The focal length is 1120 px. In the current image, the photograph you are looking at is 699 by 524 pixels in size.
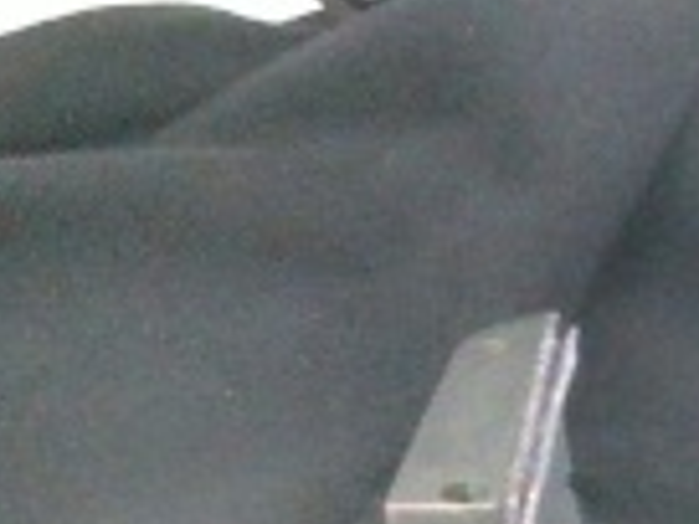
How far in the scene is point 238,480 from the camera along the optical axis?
0.10 metres

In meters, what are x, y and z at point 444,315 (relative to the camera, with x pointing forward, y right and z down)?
(0.108, 0.009, 0.005)

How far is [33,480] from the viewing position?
107 millimetres

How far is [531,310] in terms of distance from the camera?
4.13 inches

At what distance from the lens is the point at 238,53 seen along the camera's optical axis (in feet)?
0.52

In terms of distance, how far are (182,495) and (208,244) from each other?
0.03 meters

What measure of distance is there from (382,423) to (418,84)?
0.04 metres

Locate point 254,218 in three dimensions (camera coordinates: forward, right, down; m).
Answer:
(0.119, -0.009, -0.004)

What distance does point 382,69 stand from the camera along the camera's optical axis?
0.404ft

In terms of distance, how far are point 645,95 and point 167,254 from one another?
51mm

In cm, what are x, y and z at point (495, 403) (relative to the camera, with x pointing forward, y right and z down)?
(8.4, 1.1, 1.1)

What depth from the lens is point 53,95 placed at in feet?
0.49

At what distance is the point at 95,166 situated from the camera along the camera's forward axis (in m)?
0.13

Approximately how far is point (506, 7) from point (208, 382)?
4.9 centimetres

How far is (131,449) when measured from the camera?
10.7 cm

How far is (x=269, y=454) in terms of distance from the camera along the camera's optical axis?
0.10 meters
